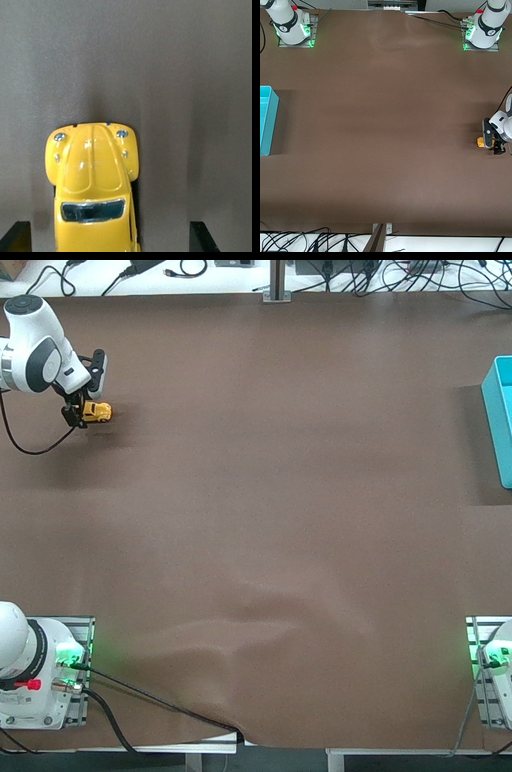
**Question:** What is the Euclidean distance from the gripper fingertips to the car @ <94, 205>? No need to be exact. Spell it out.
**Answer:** Forty millimetres

